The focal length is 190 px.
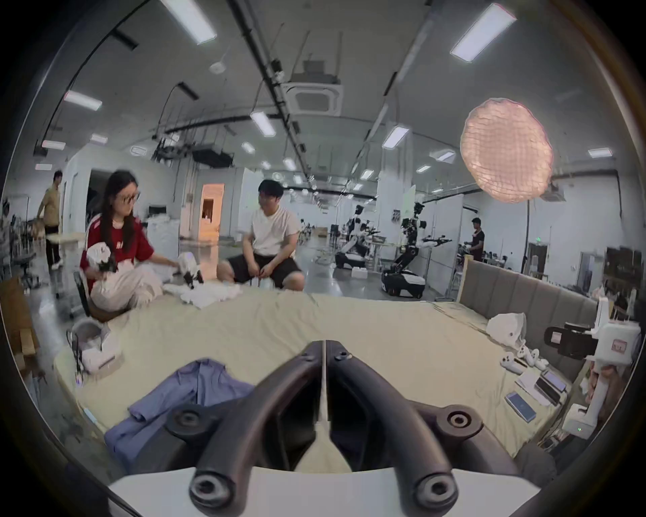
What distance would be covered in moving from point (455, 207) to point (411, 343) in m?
2.857

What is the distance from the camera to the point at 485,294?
3.174 ft

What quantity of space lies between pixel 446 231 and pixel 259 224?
118.85 inches

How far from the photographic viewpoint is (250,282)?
1493 millimetres

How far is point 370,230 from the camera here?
451.2cm

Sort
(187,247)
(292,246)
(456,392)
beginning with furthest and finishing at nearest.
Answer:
1. (187,247)
2. (292,246)
3. (456,392)

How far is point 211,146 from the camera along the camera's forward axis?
4.865 metres

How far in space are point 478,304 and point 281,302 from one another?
130.7 centimetres

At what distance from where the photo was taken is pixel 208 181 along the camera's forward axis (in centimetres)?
615.7

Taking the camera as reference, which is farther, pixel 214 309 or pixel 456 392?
pixel 214 309

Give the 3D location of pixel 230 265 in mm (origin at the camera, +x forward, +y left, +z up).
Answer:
(1370, 719, -51)

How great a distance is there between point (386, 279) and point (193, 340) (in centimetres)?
273.6

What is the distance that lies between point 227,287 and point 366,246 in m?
4.016

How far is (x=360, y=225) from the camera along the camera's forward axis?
4284 millimetres

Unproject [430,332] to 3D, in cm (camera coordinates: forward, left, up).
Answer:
(80.4, -52.7, -36.0)

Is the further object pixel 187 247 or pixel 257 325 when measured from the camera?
pixel 187 247

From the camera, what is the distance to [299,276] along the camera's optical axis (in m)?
1.346

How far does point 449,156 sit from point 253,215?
7972 mm

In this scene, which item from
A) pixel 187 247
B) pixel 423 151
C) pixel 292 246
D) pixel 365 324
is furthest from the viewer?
pixel 423 151

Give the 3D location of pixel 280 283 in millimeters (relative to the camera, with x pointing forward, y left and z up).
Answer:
(1428, 329, -187)

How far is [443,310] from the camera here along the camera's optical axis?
3.540 ft

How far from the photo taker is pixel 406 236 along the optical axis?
2905mm

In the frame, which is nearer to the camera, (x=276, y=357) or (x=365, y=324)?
(x=276, y=357)
